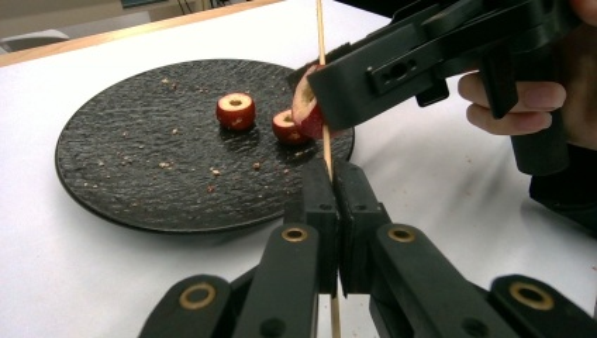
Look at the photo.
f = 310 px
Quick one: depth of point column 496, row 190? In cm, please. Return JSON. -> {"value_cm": 22.2}
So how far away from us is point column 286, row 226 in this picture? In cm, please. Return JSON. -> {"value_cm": 7.6}
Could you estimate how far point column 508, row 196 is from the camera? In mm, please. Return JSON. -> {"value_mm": 219}
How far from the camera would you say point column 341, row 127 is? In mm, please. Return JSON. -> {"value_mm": 118}
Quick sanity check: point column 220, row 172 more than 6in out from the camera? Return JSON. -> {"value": true}
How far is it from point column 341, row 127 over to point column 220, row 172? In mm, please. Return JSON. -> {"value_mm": 115}
